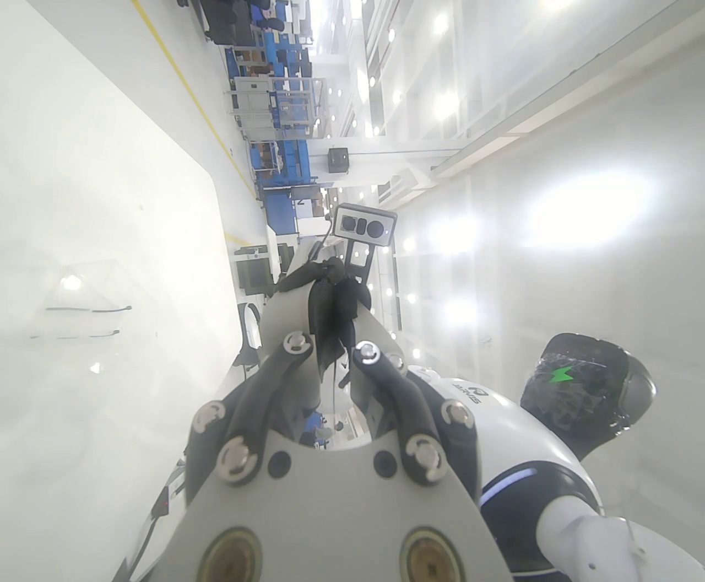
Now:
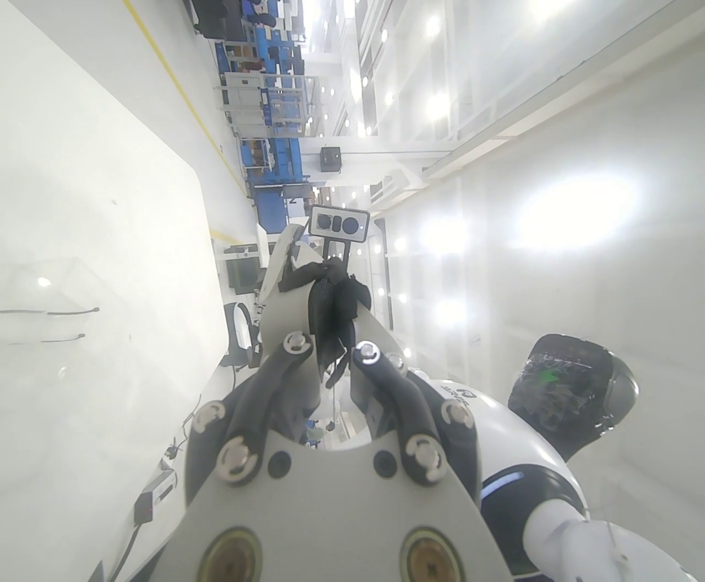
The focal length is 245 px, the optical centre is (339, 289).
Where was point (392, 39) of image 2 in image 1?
[399, 38]
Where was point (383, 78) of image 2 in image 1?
[390, 77]
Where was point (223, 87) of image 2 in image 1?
[233, 91]
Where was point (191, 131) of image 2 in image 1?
[203, 136]
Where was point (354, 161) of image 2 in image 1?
[361, 162]
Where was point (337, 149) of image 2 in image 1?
[344, 149]
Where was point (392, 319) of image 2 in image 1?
[400, 320]
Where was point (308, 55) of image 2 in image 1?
[316, 58]
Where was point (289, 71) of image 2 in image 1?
[297, 74]
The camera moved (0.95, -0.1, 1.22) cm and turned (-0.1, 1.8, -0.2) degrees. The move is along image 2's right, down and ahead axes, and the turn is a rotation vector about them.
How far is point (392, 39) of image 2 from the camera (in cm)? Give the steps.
Same point in image 1: (399, 38)
Lens distortion: small
Without the rotation = (399, 38) rotated by (0.1, -1.8, 0.2) degrees = (392, 39)
Parallax in x = 392 - 392 = 0 px, too small to triangulate
Depth by eye: about 487.8 cm
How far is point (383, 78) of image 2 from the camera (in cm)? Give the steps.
Same point in image 1: (390, 77)
Lens distortion: small
Without the rotation = (390, 77) rotated by (0.1, -1.8, 0.2) degrees = (383, 78)
Parallax in x = 383 - 383 = 0 px, too small to triangulate
Depth by eye: about 541.0 cm
